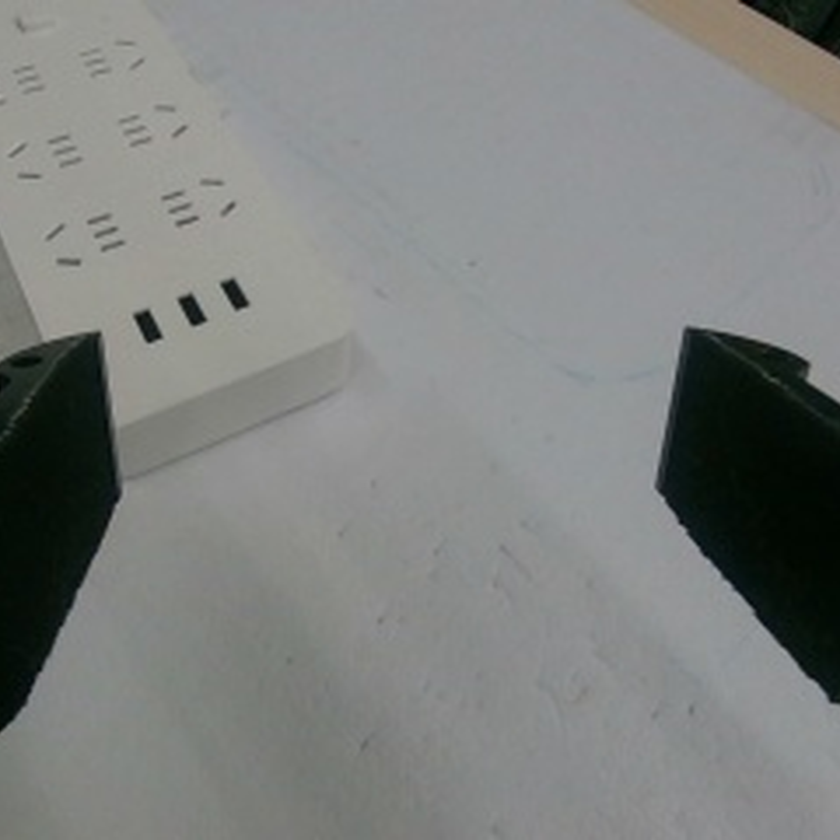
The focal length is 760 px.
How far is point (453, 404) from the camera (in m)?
0.248
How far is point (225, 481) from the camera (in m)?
0.230
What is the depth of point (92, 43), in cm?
28.8
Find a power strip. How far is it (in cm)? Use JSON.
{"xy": [162, 257], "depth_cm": 23.5}
